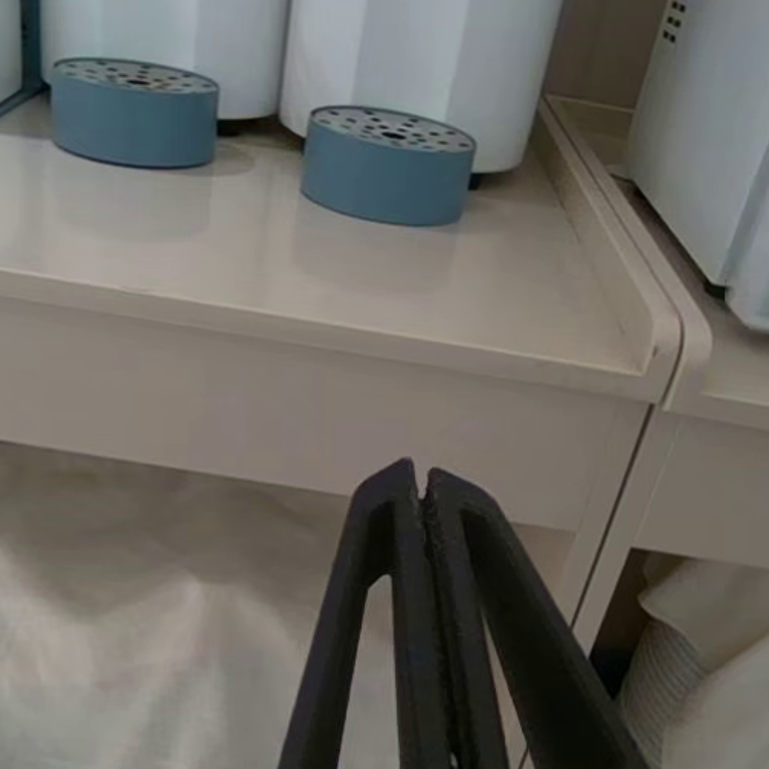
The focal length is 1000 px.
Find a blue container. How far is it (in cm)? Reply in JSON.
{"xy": [385, 173], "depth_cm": 65.4}
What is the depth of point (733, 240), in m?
0.603
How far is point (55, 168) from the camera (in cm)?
66.2
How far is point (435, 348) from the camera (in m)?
0.513
